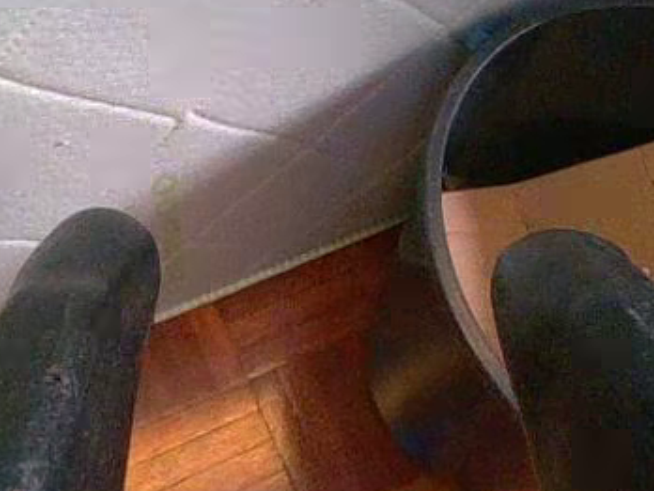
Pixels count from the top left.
The straight-line distance between the surface at (653, 228) and the surface at (273, 91) is 278 mm.
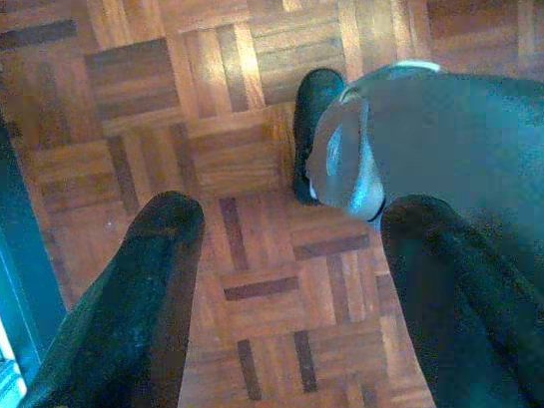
The straight-line distance between the surface at (229, 125) and the surface at (207, 285) is 262 mm.
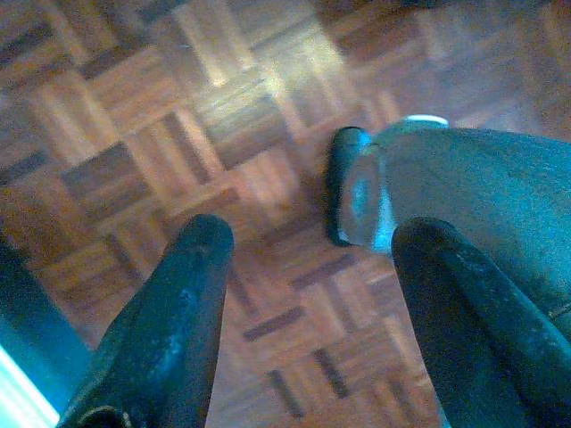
The straight-line distance between the surface at (356, 289) and the surface at (54, 221) is 547 mm.
